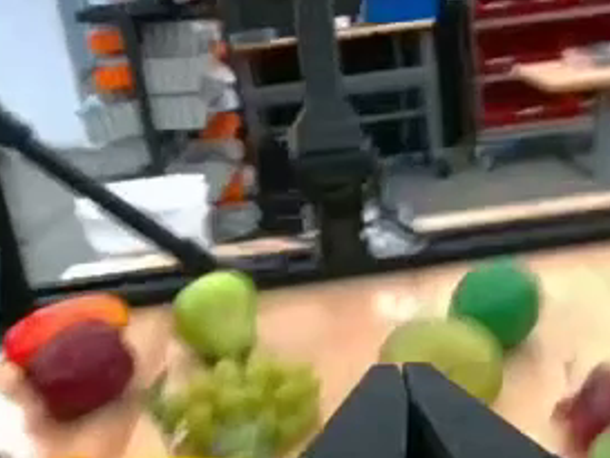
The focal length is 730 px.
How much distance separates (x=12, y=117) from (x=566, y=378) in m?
0.566

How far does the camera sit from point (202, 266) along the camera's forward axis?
76.2 cm

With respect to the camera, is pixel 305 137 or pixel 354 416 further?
pixel 305 137

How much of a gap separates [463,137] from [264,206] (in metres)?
1.317

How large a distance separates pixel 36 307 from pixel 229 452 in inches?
17.07

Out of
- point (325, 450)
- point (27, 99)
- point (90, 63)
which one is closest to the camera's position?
point (325, 450)

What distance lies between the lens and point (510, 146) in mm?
4325

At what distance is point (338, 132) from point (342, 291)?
15.8cm

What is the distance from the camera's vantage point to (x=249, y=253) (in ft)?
2.756

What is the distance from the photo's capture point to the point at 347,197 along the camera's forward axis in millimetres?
745

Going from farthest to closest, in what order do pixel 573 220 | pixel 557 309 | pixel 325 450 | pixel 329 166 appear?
pixel 573 220, pixel 329 166, pixel 557 309, pixel 325 450

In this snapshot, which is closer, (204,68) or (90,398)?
(90,398)

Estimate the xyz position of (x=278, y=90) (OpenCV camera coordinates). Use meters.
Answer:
(-0.140, -0.738, 3.928)

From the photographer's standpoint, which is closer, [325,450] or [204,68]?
[325,450]

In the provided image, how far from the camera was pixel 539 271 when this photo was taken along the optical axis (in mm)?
698

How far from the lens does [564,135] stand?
429.8 cm

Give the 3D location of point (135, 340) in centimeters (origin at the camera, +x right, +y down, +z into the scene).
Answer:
(-16.1, 10.7, 68.8)

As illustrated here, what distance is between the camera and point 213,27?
2.834 m

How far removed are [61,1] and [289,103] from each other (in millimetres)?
2132

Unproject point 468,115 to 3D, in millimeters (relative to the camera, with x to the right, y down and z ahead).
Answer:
(971, -671, 4294)

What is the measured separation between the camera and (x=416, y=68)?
4.192m

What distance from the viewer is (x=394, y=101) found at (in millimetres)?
4272

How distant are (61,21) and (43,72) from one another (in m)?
0.376
